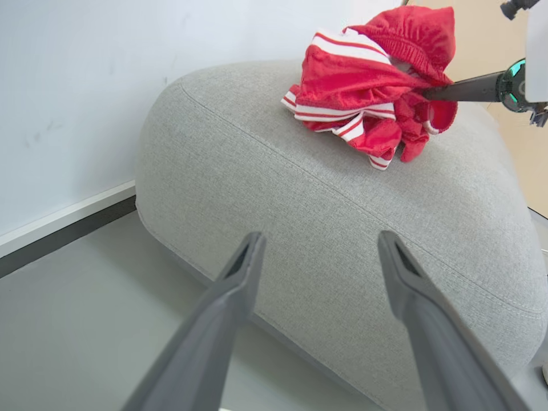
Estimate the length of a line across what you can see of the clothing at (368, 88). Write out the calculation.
Actual span ≈ 14.6 cm
Opposite edges: (366, 22), (372, 166)
Apparent span = √((372 - 366)² + (166 - 22)²) = 144 px
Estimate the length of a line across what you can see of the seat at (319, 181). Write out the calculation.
Actual span ≈ 52.0 cm
Opposite edges: (173, 83), (545, 334)
Apparent span = √((545 - 173)² + (334 - 83)²) = 449 px
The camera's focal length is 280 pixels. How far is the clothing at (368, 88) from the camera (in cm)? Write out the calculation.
Depth = focal length · actual span / apparent span = 280 · 14.6 / 144 = 28.4 cm
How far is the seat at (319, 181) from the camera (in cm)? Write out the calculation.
Depth = focal length · actual span / apparent span = 280 · 52.0 / 449 = 32.4 cm
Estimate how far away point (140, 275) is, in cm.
48.0
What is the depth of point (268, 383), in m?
0.429
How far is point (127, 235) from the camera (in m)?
0.529
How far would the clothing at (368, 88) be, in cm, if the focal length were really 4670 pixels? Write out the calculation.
Depth = focal length · actual span / apparent span = 4670 · 14.6 / 144 = 473.5 cm
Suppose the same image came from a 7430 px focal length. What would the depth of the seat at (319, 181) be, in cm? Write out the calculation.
Depth = focal length · actual span / apparent span = 7430 · 52.0 / 449 = 860.5 cm
